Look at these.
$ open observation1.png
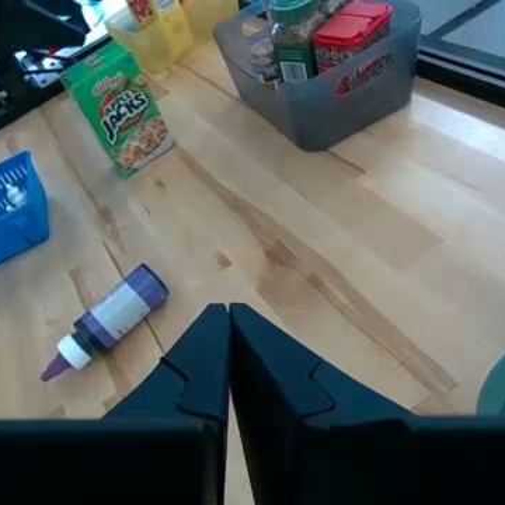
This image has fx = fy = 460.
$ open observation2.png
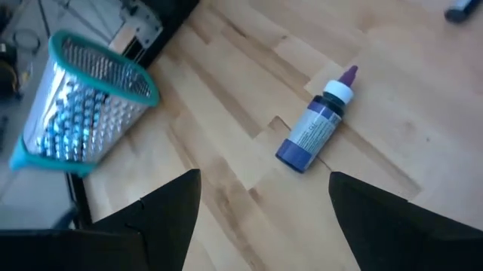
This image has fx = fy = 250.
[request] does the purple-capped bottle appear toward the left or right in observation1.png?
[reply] Left.
